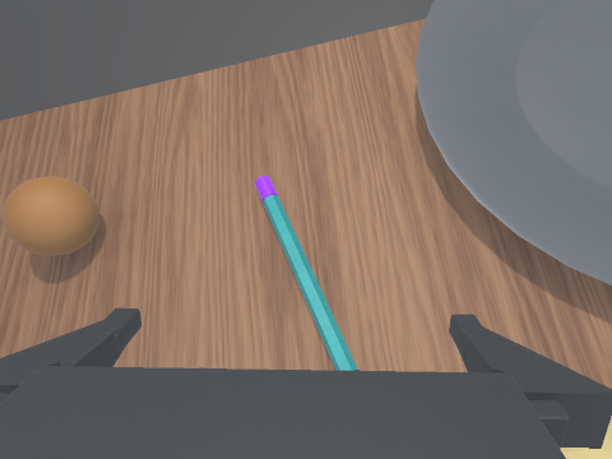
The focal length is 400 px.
### Between the ball at 50,216 and the plate at 599,134, how far is it?
A) 16.8 cm
B) 27.6 cm
B)

### what depth is the pencil at 305,278 at
A) 86.7 cm
B) 8.9 cm
C) 19.1 cm
D) 40.6 cm
C)

### What distance separates the plate at 599,134 from the camera?
A) 5.2 cm
B) 36.0 cm
C) 9.9 cm
D) 18.9 cm
D)

